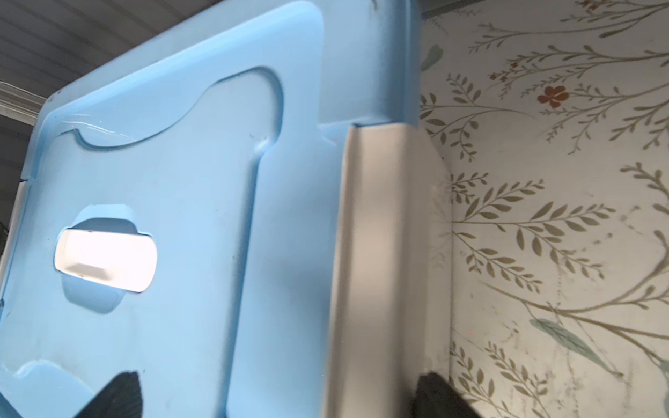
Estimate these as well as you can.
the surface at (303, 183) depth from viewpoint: 11.9 cm.
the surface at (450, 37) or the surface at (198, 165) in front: The surface at (198, 165).
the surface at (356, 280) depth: 10.3 cm.
